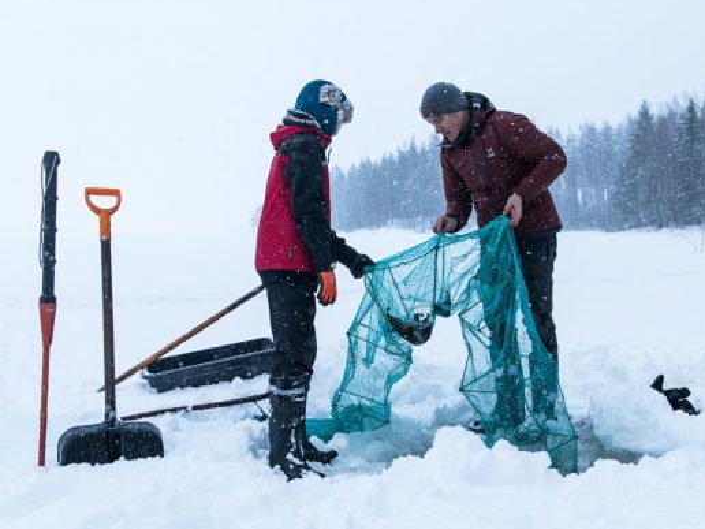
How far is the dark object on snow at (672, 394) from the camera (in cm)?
366.2
